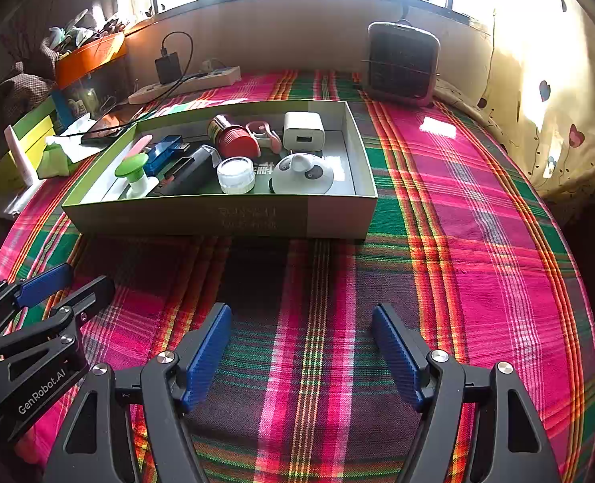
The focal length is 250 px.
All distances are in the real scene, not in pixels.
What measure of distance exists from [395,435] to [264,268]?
0.115m

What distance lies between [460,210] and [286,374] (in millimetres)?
177

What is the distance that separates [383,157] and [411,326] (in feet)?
0.526

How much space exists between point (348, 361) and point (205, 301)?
8.3 centimetres

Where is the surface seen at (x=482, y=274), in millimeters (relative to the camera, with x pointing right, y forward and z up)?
(127, 132, -22)

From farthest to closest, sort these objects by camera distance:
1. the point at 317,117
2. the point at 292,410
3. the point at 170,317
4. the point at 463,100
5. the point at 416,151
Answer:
the point at 463,100 → the point at 416,151 → the point at 317,117 → the point at 170,317 → the point at 292,410

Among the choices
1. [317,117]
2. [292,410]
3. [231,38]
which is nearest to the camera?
[292,410]

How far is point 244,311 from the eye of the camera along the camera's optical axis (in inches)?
4.93

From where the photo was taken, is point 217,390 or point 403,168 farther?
point 403,168

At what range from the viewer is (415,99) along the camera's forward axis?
0.981 feet

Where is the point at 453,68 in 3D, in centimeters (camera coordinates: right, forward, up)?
(35.4, 36.8, 39.8)

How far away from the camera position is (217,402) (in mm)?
94

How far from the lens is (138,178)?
0.172 m

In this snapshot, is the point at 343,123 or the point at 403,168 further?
the point at 343,123

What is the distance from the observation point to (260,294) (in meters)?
0.131

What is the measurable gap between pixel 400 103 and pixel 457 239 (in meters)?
0.274

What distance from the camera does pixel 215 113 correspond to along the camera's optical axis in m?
0.224

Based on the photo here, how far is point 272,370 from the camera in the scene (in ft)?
0.346

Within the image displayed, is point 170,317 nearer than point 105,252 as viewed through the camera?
Yes

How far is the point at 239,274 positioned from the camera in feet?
0.457

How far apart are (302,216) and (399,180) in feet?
0.347

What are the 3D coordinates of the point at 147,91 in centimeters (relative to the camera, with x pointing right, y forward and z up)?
(-32.2, 38.3, 32.4)

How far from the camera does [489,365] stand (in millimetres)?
95
